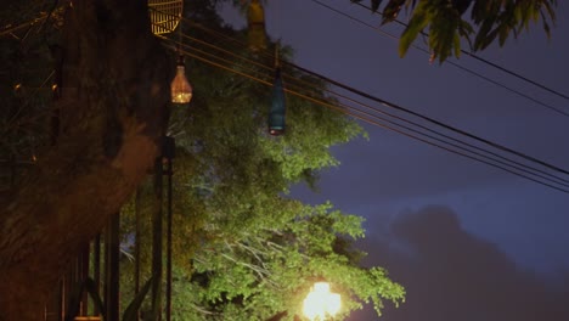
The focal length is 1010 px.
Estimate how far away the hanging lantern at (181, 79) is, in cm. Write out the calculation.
Endpoints: (181, 54), (181, 104)
Physical size: about 37.6 cm
Size in the image = 104 - 54 = 50 px
Depth = focal length * physical size / size in the image = 1010 * 37.6 / 50 = 759.5 cm
